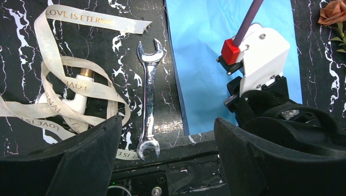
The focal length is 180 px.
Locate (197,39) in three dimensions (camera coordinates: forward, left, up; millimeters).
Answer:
(334, -51, 114)

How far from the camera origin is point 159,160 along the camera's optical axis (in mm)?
340

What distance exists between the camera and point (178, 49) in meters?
0.330

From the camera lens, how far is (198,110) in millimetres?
342

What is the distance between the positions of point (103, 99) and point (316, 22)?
0.483 meters

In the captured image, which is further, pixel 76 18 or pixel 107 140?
pixel 76 18

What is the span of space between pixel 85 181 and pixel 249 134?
92 mm

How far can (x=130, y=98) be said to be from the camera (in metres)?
0.323

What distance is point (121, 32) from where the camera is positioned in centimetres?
31.5

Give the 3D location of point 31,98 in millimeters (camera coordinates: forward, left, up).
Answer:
(294, 234, 3)

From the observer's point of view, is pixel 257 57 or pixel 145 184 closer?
pixel 257 57

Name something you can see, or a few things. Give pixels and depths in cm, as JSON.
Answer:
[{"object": "metal wrench", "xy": [148, 94], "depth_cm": 32.6}, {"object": "paper", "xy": [212, 49], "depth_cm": 33.7}, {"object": "beige ribbon", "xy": [51, 67], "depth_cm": 27.3}]

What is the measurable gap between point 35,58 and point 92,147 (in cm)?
28.6

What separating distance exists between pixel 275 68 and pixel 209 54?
0.517 feet

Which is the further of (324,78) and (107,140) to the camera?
(324,78)

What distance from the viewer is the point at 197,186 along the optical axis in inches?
13.96

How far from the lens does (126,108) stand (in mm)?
311

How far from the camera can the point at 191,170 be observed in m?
0.353
